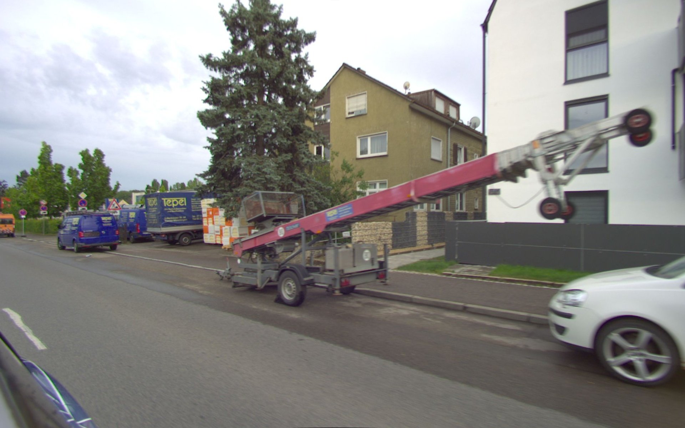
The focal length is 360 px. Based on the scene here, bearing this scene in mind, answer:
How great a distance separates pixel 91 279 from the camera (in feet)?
32.6

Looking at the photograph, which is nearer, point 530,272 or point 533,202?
point 530,272

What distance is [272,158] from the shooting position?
1475cm

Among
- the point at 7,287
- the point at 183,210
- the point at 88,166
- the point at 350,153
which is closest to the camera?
the point at 7,287

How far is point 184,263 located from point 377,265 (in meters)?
9.80

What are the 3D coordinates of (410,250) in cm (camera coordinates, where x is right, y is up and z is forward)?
(297, -147, 1445)

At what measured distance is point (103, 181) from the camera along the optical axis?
39.4 meters

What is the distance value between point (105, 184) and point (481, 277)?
1689 inches

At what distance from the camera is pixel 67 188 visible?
3924 cm

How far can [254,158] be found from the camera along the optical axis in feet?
46.6

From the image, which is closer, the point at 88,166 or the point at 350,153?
the point at 350,153

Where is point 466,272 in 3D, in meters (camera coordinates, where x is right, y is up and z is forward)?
(3.13, -1.41, 8.65)

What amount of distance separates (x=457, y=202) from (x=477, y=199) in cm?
372

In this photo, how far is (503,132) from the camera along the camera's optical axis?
1242 centimetres

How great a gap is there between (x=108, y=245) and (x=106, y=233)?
0.67 m

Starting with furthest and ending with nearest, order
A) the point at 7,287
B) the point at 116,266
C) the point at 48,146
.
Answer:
the point at 48,146, the point at 116,266, the point at 7,287

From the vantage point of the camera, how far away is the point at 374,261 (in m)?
6.49

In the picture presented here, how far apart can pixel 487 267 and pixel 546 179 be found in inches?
221

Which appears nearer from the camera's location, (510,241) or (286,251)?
(286,251)

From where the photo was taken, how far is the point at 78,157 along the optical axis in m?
39.3

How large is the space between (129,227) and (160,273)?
615 inches

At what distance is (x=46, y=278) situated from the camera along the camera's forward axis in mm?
10169

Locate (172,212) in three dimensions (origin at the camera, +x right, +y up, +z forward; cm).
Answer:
(-913, 2, 1977)
